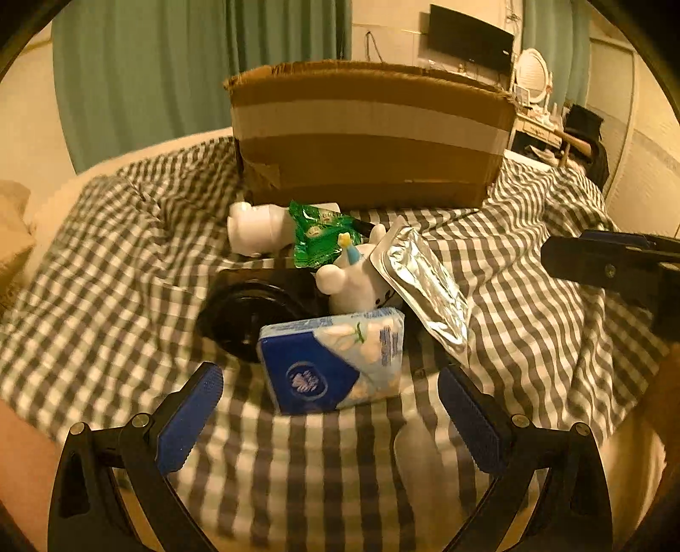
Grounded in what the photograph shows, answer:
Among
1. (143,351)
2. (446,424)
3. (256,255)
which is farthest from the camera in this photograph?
(256,255)

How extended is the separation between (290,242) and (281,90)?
0.420 ft

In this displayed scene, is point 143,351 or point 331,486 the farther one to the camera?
point 143,351

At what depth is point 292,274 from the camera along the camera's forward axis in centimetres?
15.3

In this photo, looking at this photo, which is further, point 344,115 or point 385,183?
point 385,183

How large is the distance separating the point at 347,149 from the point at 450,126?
0.327ft

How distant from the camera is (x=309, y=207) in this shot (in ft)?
0.713

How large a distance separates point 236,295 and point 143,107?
1.250 meters

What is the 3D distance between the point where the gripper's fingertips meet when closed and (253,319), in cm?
4.8

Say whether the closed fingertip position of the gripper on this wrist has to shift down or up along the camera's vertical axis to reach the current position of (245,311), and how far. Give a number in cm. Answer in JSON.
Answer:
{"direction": "up", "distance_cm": 2.3}

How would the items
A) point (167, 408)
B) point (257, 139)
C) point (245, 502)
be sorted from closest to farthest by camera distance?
point (167, 408), point (245, 502), point (257, 139)

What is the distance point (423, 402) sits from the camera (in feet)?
0.474

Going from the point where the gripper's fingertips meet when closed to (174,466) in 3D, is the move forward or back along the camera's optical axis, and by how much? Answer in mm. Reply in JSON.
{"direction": "back", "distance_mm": 73}

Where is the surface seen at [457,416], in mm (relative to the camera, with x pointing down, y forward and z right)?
(50, 86, 50)

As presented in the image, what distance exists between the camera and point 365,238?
0.665ft

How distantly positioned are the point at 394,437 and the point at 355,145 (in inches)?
8.58

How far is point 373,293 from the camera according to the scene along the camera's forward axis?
143mm

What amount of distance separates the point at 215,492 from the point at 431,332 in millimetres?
154

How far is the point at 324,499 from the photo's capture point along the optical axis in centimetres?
10.6

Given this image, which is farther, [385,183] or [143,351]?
[385,183]

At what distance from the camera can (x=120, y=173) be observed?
0.311 metres

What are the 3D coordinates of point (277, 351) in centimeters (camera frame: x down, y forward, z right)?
(3.0, 12.5, -2.6)

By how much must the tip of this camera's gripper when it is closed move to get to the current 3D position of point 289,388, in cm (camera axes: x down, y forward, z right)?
(1.8, 0.2, -2.2)

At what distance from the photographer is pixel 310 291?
14.6 centimetres

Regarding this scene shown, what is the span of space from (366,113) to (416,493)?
262 mm

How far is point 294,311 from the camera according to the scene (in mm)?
141

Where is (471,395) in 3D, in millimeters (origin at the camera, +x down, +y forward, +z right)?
(38, 80, 52)
